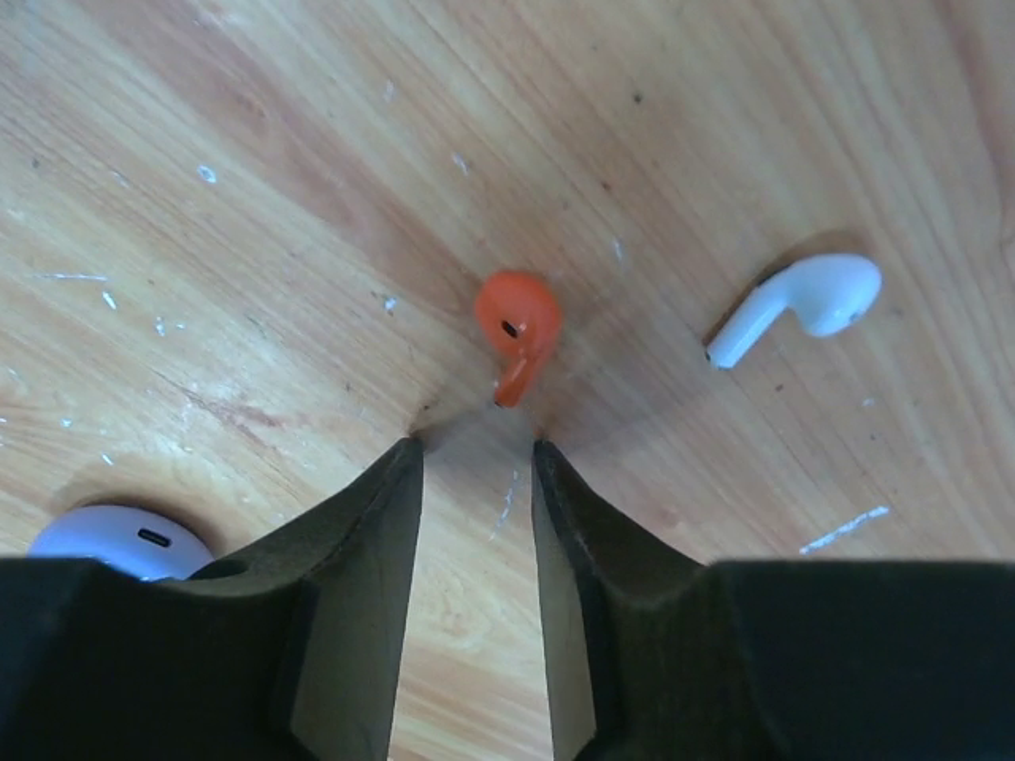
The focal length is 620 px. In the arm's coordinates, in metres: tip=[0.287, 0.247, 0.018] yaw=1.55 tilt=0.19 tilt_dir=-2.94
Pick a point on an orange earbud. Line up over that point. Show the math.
Orange earbud: pixel (519, 316)
Going straight down, the gripper lands at: (476, 449)
Error right in the picture ≈ 0.009 m
Error up in the picture ≈ 0.043 m
Picture right, in the arm's axes = (cos(yaw), sin(yaw)) = (cos(1.55), sin(1.55)) = (0.021, 1.000)
Picture up, in the arm's axes = (-sin(yaw), cos(yaw)) = (-1.000, 0.021)
Move = error right * picture right + error up * picture up = 0.009 * (0.021, 1.000) + 0.043 * (-1.000, 0.021) = (-0.043, 0.010) m
New position = tip + move = (0.287, 0.247) + (-0.043, 0.010) = (0.244, 0.257) m
Distance to move = sqrt((-0.043)^2 + 0.010^2) = 0.044 m
Lined up before the move (within 0.02 m)? 0.044 >= 0.02, so no
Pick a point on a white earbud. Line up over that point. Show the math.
White earbud: pixel (830, 289)
Going straight down, the gripper lands at: (476, 449)
Error right in the picture ≈ 0.065 m
Error up in the picture ≈ 0.052 m
Picture right, in the arm's axes = (cos(yaw), sin(yaw)) = (cos(1.55), sin(1.55)) = (0.021, 1.000)
Picture up, in the arm's axes = (-sin(yaw), cos(yaw)) = (-1.000, 0.021)
Move = error right * picture right + error up * picture up = 0.065 * (0.021, 1.000) + 0.052 * (-1.000, 0.021) = (-0.051, 0.066) m
New position = tip + move = (0.287, 0.247) + (-0.051, 0.066) = (0.236, 0.313) m
Distance to move = sqrt((-0.051)^2 + 0.066^2) = 0.083 m
Lined up before the move (within 0.02 m)? 0.083 >= 0.02, so no
